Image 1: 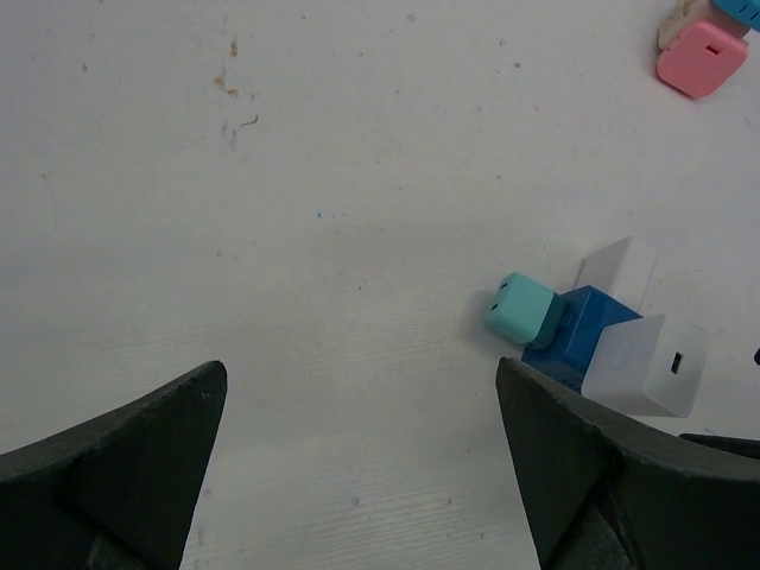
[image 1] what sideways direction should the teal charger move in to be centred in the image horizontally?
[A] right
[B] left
B

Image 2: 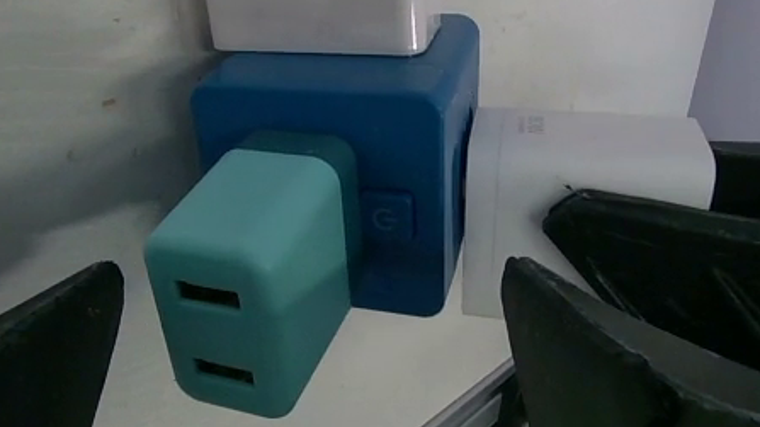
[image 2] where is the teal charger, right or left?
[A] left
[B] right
A

